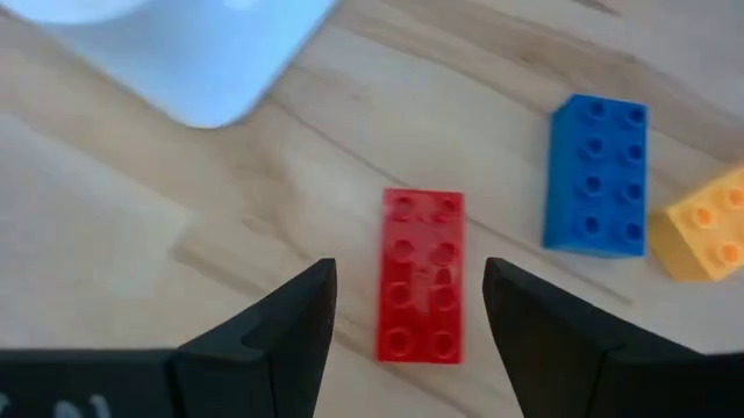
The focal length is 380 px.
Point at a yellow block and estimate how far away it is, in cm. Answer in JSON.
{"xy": [695, 228], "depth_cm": 14.3}
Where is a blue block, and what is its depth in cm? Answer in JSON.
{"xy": [595, 208], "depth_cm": 14.5}
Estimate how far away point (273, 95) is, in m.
0.172
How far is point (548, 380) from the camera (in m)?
0.073
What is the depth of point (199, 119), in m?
0.158
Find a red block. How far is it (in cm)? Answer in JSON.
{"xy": [420, 319], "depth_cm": 13.5}
